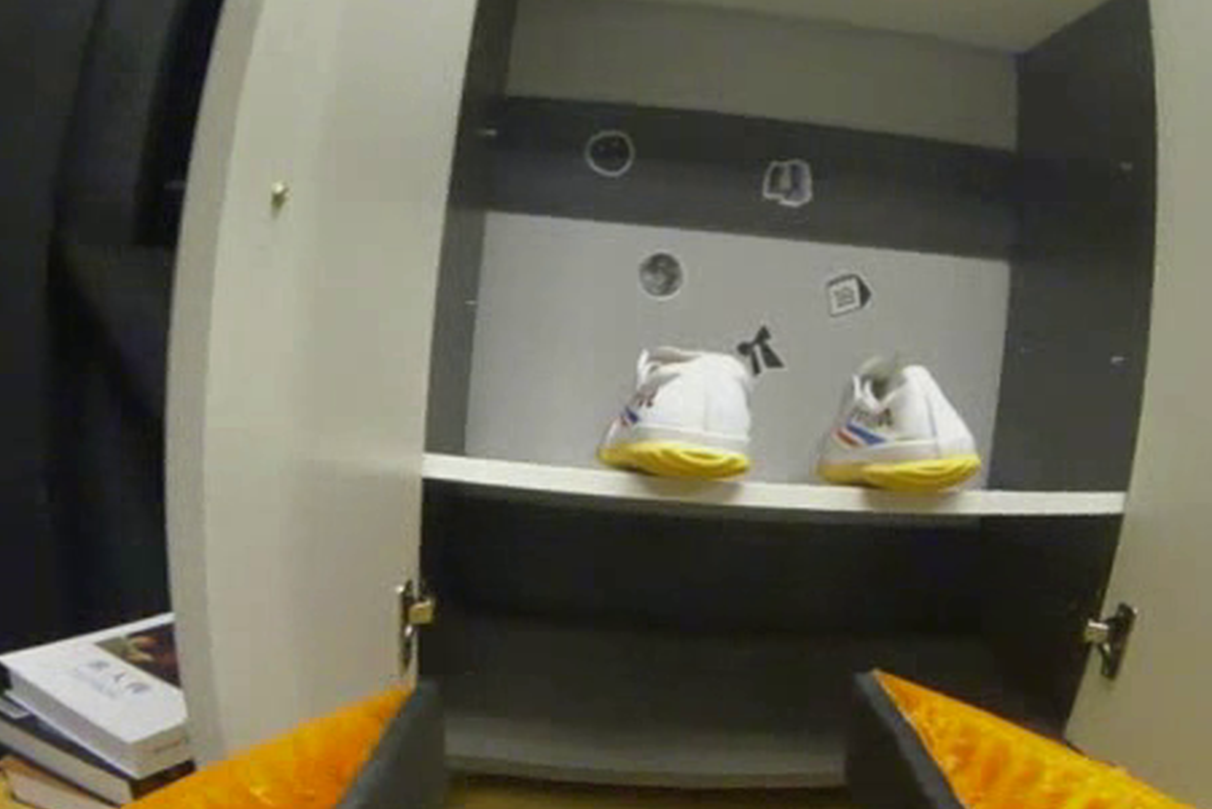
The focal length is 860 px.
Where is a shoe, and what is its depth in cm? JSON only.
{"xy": [901, 447], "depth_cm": 48.8}
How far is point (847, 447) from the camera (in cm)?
50.8
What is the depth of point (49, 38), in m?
0.803
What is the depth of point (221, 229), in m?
0.254
